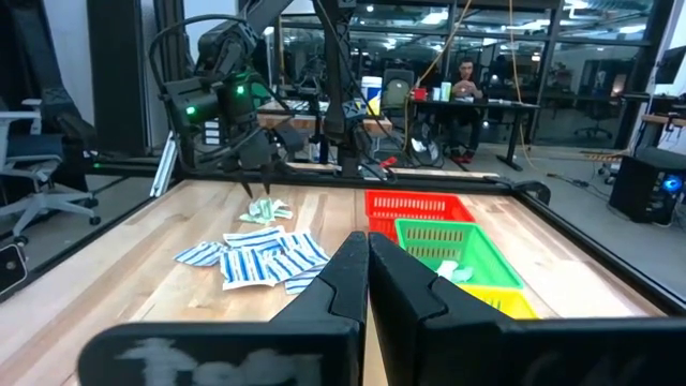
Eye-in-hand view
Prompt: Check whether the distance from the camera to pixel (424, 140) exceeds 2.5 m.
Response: Yep

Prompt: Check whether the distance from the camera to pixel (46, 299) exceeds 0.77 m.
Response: Nope

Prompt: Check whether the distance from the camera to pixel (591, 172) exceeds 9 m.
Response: Nope

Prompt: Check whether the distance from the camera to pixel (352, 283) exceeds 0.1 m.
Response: Nope

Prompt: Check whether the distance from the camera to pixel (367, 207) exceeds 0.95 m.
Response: Nope

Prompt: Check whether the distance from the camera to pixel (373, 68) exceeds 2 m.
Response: Yep

